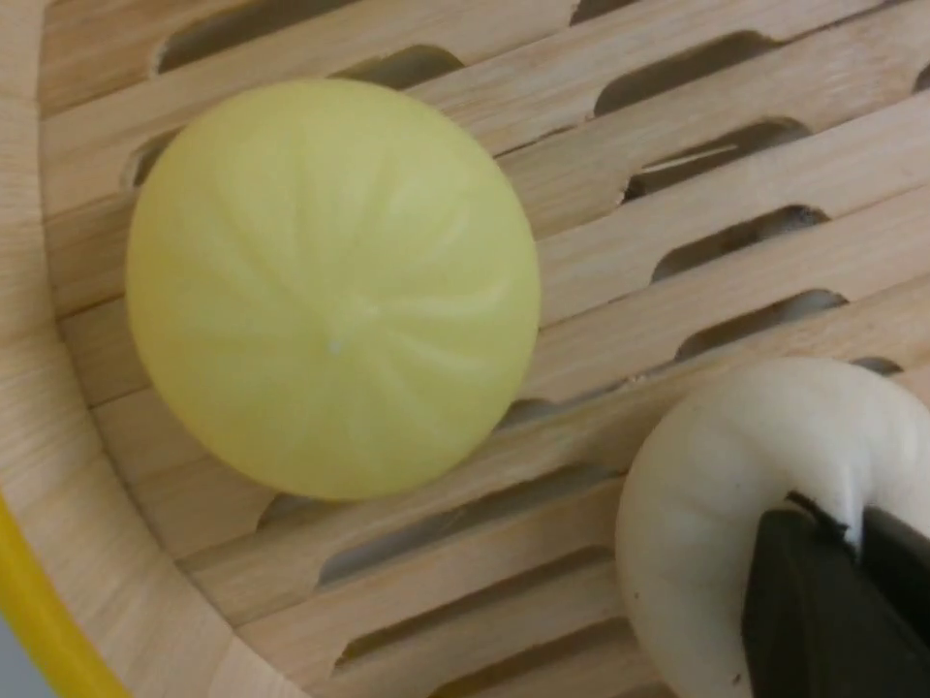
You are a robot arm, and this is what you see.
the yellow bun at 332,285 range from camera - 10cm.
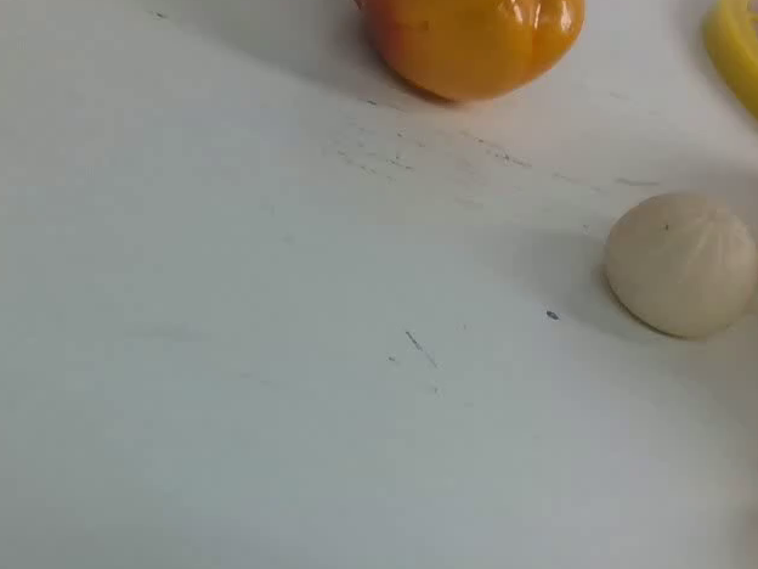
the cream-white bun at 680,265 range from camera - 35cm.
